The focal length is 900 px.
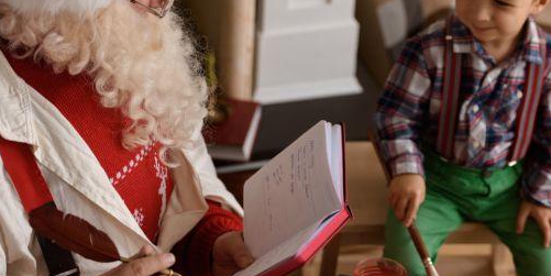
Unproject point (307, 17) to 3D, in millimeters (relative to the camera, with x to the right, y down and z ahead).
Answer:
(95, -360, 2663)

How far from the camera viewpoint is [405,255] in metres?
1.87

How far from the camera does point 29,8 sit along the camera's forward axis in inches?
47.9

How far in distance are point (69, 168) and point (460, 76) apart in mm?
878

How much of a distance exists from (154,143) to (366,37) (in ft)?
5.22

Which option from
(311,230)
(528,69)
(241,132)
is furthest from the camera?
(241,132)

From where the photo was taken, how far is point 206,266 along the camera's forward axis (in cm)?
154

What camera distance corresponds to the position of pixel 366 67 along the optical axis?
2.97 meters

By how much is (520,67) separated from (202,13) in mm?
1240

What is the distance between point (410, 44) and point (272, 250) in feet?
2.35

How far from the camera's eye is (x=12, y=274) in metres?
1.34

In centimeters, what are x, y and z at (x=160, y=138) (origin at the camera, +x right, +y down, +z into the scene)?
(-18, 0, 142)

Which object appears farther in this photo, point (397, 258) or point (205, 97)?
point (397, 258)

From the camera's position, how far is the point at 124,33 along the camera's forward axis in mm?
1313

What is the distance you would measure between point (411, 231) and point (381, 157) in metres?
0.36

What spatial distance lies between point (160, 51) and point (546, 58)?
84 centimetres

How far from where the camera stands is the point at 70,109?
131cm

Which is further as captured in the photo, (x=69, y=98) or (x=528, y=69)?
(x=528, y=69)

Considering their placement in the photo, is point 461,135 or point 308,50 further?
point 308,50

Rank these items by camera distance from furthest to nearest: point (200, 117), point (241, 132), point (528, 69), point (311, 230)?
point (241, 132) → point (528, 69) → point (200, 117) → point (311, 230)

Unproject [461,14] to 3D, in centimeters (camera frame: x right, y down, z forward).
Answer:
(36, -24, 176)

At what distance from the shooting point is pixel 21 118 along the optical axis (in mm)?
1247

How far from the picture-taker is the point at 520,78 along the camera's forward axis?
71.5 inches
